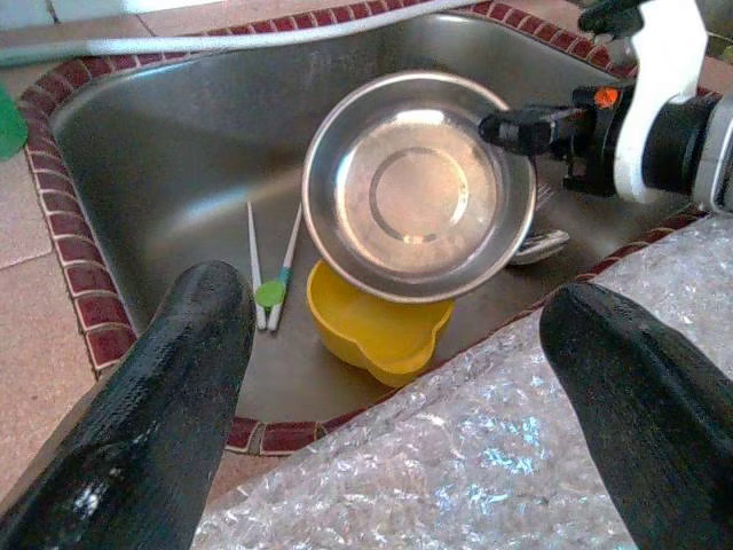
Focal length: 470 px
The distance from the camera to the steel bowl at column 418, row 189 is 34.7 centimetres.
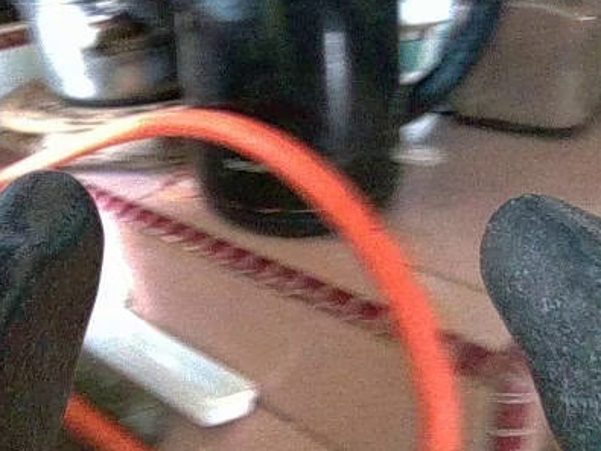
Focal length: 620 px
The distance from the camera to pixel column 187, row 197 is 47.1 centimetres.
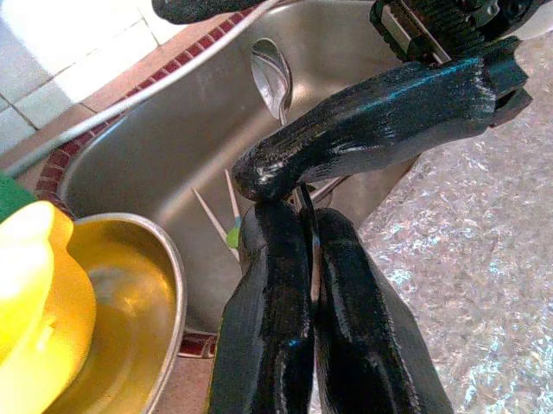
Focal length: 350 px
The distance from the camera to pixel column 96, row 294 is 22.1 centimetres.
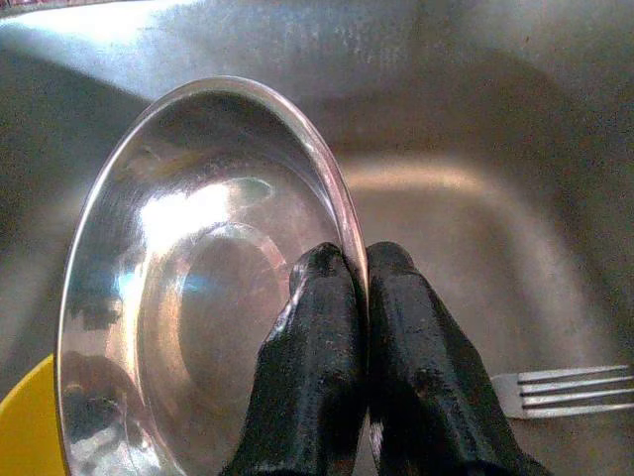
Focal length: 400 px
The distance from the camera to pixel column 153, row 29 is 23.1 centimetres.
